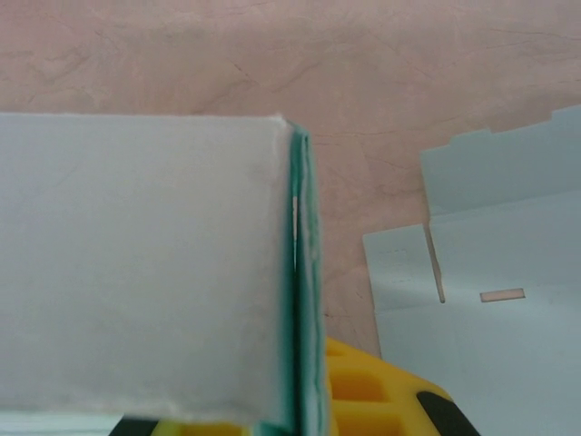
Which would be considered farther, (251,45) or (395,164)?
(251,45)

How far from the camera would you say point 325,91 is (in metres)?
0.250

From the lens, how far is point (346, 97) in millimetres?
242

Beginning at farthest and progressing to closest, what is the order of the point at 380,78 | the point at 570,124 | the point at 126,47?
the point at 126,47
the point at 380,78
the point at 570,124

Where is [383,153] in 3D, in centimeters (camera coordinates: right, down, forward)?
(6.1, -4.1, 22.4)

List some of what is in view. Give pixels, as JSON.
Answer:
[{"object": "paper box", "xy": [136, 263]}]

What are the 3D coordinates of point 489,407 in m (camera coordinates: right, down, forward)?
(0.101, 0.093, 0.175)

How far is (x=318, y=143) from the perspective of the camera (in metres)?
0.243

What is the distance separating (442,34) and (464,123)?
0.064m

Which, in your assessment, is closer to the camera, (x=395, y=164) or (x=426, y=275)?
(x=426, y=275)

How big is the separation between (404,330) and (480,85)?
5.91 inches

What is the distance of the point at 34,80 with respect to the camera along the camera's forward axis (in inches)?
15.43

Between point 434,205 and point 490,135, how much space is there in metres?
0.051

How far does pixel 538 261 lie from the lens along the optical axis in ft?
0.591

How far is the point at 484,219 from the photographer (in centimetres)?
19.4

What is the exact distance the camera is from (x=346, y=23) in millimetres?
255

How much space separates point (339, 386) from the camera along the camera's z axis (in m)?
0.071

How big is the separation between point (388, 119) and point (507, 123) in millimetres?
67
